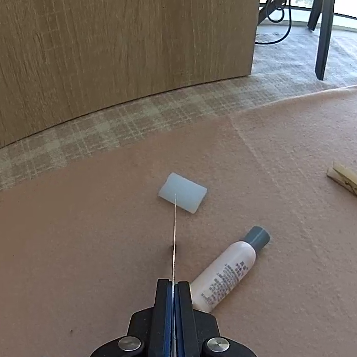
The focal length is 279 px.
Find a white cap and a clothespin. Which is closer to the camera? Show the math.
White cap: pixel (183, 199), depth: about 19.2 cm
Clothespin: pixel (352, 190), depth: about 21.7 cm
Depths: 19.2 < 21.7
Answer: white cap
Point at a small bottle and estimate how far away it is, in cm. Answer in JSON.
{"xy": [227, 269], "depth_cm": 16.3}
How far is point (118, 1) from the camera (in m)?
0.17
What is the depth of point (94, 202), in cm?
19.8
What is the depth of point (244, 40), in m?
0.24
